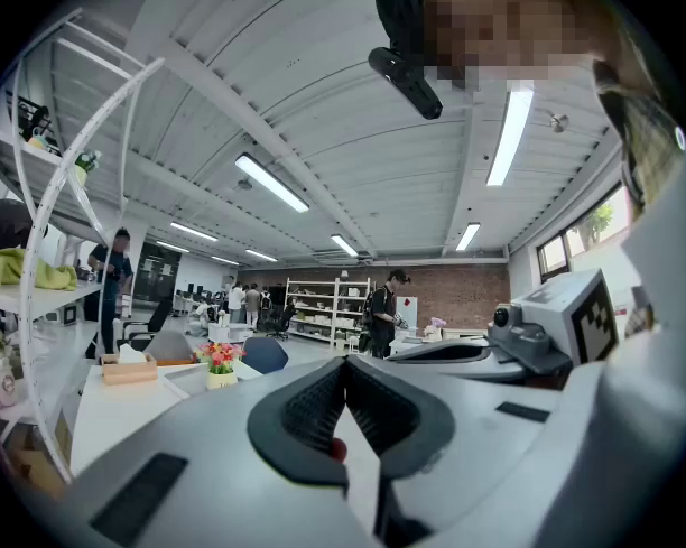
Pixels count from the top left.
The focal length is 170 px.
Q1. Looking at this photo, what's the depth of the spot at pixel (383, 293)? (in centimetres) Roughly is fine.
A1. 256 centimetres

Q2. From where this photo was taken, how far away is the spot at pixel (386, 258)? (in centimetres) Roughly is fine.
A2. 518 centimetres

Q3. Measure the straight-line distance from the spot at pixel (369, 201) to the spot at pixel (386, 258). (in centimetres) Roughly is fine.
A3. 263 centimetres

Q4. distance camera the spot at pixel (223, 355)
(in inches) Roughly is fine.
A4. 22 inches

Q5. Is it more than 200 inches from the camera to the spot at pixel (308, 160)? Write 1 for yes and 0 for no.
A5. 0

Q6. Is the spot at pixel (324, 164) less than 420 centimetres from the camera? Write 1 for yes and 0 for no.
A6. 1

